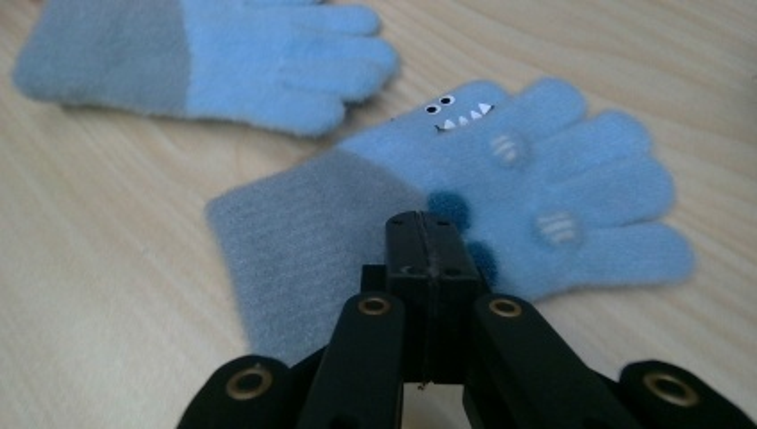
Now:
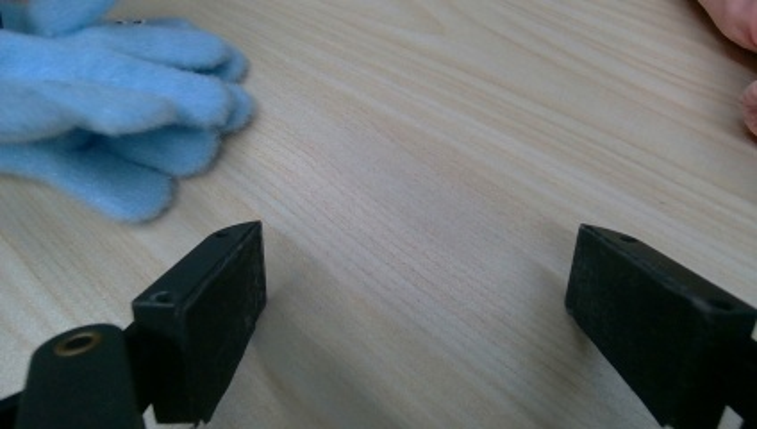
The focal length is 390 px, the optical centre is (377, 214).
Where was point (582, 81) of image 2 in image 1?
out of view
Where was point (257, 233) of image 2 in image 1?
on the gripper
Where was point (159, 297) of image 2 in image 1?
on the gripper
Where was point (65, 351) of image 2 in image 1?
on the gripper
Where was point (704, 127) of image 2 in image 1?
out of view
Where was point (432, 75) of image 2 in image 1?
out of view
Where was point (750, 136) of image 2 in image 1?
out of view
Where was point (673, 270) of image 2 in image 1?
on the gripper
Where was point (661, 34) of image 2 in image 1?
out of view
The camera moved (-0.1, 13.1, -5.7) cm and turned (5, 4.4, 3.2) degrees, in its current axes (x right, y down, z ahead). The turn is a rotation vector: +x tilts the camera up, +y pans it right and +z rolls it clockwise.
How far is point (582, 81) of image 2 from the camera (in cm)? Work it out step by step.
Match in image 1: out of view, so can't triangulate
Depth ≈ 14.3 cm
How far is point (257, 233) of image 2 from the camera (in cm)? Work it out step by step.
Match in image 1: it moves with the camera, so can't triangulate
Depth ≈ 8.6 cm
